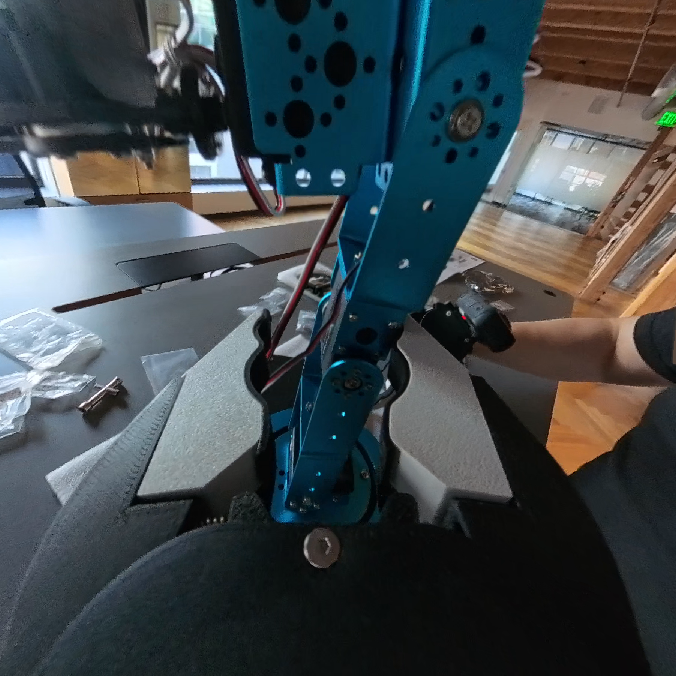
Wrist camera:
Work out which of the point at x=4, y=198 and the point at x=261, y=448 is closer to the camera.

point at x=261, y=448

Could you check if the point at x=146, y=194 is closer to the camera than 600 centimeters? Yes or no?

yes

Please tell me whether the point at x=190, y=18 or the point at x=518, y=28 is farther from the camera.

point at x=190, y=18

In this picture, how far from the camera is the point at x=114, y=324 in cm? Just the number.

40.1

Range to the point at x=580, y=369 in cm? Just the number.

44.7

